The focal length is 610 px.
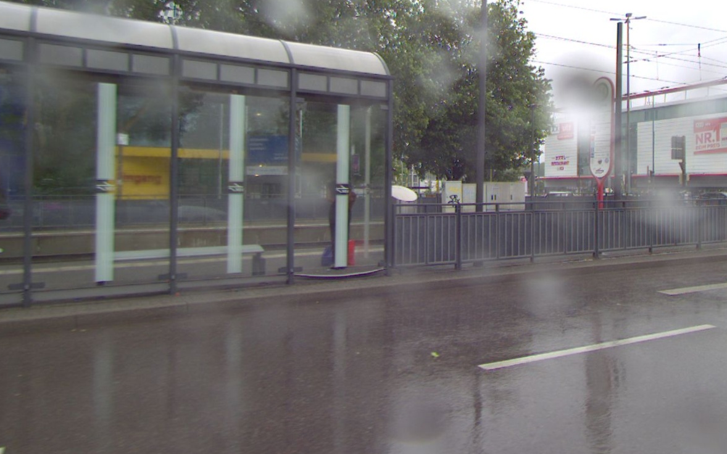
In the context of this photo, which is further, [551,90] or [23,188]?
[551,90]

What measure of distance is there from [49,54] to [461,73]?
39.1 m

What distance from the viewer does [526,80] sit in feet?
147

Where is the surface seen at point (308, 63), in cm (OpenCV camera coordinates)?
(-69, -201, 782)

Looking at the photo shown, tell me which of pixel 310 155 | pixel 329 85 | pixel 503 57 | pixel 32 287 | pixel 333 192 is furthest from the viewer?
pixel 310 155

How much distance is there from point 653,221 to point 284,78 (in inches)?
289

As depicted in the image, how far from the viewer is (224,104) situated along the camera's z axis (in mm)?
7548

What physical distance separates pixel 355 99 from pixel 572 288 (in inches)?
185

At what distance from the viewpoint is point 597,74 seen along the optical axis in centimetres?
1032

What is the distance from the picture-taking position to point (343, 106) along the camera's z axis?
321 inches

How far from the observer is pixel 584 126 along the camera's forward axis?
10.5 m

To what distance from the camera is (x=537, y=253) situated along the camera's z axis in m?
9.80

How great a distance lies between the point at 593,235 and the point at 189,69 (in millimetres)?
6929

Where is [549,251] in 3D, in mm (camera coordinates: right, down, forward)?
(3136, 418, 9997)

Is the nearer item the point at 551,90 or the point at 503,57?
the point at 503,57

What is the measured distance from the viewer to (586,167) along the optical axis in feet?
34.9

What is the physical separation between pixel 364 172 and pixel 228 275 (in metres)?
2.54

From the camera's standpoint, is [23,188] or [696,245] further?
[696,245]

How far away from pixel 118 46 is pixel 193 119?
42.3 inches

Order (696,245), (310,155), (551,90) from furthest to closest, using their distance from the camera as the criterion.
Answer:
(310,155)
(551,90)
(696,245)

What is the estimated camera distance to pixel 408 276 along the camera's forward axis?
8.18 metres

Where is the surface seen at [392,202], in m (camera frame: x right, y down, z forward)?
(0.41, -0.34, 8.59)

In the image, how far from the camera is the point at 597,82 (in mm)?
10375
